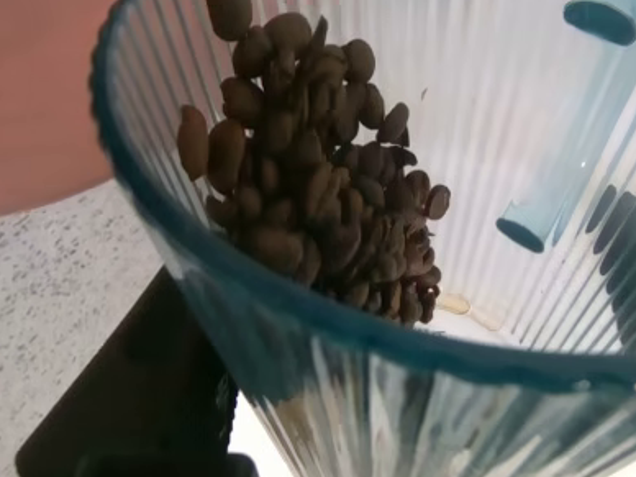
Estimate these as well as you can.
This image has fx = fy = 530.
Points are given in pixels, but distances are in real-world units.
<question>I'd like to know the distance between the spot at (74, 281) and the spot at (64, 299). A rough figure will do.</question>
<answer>approx. 9 mm</answer>
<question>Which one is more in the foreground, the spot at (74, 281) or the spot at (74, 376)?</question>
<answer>the spot at (74, 281)</answer>
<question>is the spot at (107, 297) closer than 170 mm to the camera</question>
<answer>nope</answer>
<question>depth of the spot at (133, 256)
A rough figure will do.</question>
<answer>approx. 296 mm</answer>
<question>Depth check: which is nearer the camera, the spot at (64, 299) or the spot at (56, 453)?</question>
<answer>the spot at (56, 453)</answer>
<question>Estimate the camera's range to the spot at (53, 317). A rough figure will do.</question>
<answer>approx. 259 mm</answer>
